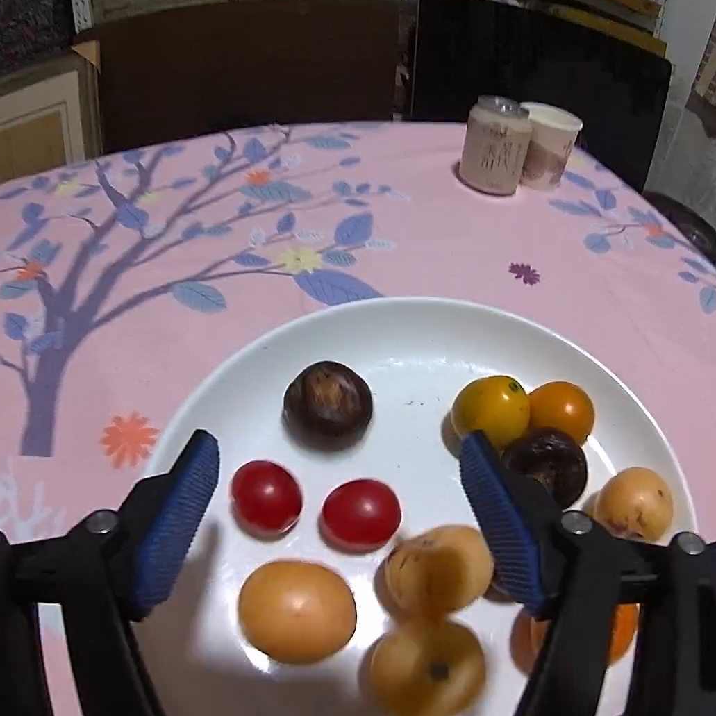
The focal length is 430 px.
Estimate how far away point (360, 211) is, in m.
0.36
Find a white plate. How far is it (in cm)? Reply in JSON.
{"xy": [613, 423], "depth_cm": 19.4}
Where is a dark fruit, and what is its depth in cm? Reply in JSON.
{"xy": [327, 405], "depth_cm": 19.0}
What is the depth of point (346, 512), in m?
0.15
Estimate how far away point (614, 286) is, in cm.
30.7
